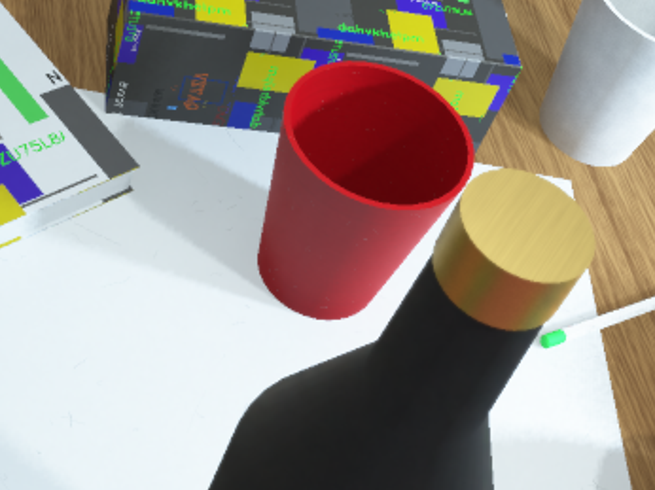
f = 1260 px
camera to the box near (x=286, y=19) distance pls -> around 63.0 cm
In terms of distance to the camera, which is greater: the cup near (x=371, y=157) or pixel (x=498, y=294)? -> the cup near (x=371, y=157)
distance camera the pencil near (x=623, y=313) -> around 66.4 cm
